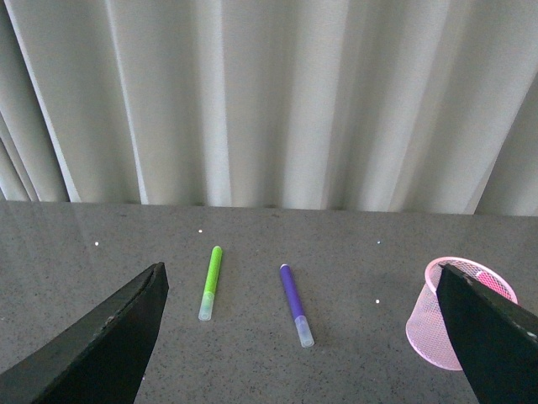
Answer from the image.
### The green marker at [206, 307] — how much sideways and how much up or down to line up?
9.0 centimeters left, then 26.3 centimeters down

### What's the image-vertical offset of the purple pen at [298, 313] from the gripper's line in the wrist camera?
26.6 centimeters down

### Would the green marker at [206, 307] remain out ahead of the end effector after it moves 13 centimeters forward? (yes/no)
yes

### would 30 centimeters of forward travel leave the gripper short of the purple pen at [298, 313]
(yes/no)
no

